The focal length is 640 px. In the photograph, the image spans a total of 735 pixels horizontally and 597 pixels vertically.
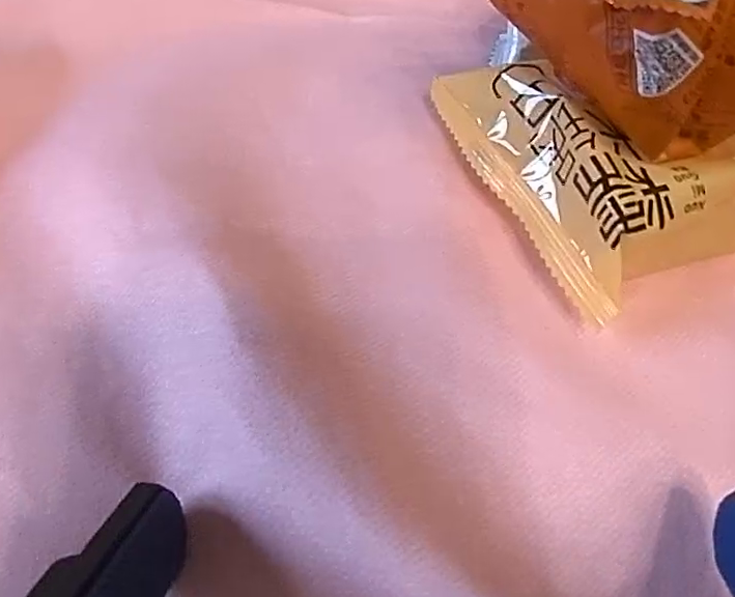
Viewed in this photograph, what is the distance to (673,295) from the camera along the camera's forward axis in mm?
139

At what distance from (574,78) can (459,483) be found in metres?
0.09

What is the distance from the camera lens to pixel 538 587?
99 mm

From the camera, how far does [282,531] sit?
0.10m

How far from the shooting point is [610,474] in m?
0.11

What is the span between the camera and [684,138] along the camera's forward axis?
0.13 m

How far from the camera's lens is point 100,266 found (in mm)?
139

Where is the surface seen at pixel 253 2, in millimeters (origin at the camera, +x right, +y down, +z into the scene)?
(-44, -107, 213)

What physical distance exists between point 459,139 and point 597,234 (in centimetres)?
5.2

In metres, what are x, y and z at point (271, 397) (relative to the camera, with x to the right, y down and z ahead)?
(-0.019, 0.019, 0.119)

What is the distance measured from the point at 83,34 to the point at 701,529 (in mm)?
237

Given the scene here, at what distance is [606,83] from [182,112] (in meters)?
0.12

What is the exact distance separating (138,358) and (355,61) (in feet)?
0.39

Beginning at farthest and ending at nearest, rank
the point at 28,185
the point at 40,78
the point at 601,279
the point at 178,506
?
the point at 40,78 > the point at 28,185 > the point at 601,279 > the point at 178,506

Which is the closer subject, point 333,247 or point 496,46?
point 333,247

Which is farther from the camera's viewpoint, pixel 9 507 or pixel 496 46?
pixel 496 46

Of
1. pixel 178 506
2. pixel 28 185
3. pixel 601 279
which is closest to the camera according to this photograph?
pixel 178 506

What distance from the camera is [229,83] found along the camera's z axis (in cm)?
18.5

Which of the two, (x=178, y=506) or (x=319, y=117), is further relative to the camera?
(x=319, y=117)

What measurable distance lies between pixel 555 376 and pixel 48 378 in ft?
0.35

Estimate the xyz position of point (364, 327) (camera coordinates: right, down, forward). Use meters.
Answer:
(-0.001, 0.006, 0.132)

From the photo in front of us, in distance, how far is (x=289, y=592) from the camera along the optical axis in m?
0.10

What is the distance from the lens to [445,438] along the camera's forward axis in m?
0.12
